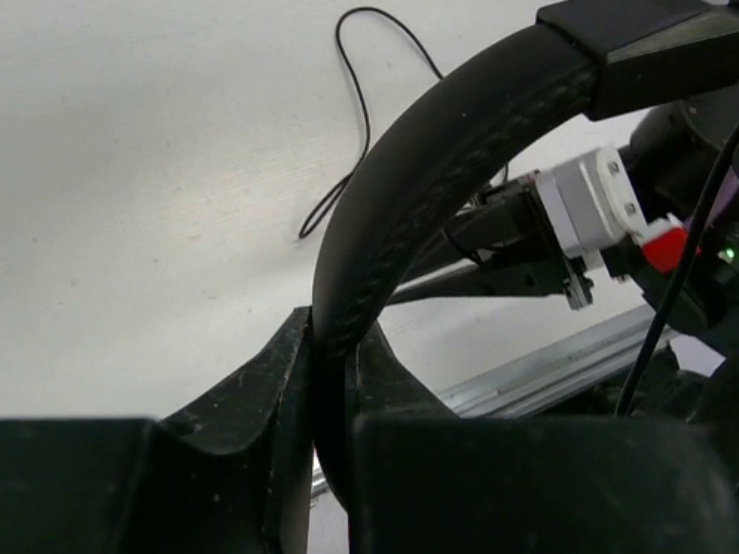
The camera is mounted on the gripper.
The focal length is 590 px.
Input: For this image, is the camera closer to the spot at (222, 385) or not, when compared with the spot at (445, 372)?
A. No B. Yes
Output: B.
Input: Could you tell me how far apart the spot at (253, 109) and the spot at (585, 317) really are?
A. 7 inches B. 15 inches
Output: B.
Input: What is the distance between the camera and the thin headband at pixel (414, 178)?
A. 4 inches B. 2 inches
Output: A.
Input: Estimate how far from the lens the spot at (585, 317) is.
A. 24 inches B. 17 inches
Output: A.
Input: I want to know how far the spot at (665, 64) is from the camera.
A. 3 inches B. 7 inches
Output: A.
